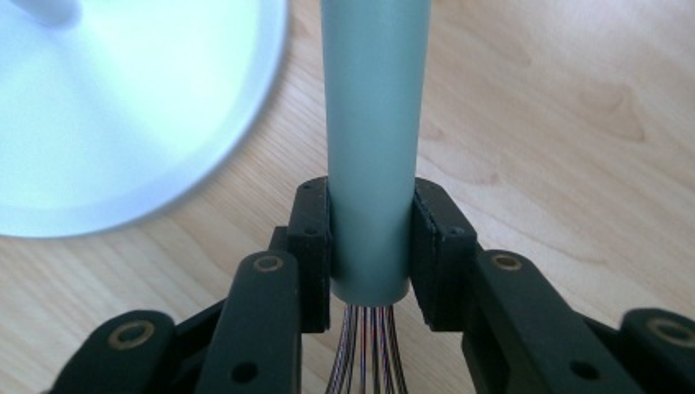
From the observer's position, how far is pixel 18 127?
0.159 meters

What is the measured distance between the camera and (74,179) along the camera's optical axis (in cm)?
15.8

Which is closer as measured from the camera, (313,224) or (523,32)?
(313,224)

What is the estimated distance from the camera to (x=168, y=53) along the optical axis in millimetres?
162

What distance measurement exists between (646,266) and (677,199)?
3.6 cm

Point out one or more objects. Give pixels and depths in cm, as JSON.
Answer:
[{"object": "teal handle", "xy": [372, 148], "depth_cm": 7.9}]

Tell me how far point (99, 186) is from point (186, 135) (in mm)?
44

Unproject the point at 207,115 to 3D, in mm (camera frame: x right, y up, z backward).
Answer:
(-63, 36, -160)

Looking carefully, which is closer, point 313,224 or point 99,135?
point 313,224

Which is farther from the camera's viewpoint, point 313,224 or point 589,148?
point 589,148

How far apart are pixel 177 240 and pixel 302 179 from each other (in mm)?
65

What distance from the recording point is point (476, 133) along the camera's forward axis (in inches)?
6.78

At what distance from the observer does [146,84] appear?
16.1 cm

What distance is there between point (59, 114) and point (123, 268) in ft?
0.248

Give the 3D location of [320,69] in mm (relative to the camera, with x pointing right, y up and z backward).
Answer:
(-13, 62, -173)

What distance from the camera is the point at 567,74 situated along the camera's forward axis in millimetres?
175

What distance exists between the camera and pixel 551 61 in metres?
0.176

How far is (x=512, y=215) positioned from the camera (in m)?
0.170
